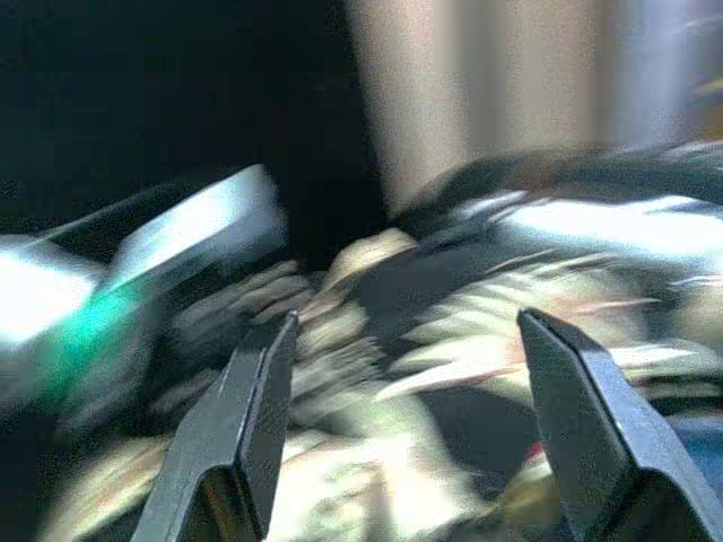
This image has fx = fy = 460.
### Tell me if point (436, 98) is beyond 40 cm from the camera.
yes

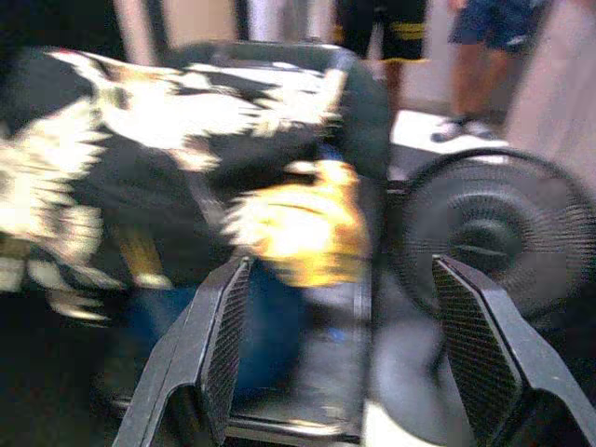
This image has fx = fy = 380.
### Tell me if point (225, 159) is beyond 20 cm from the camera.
yes

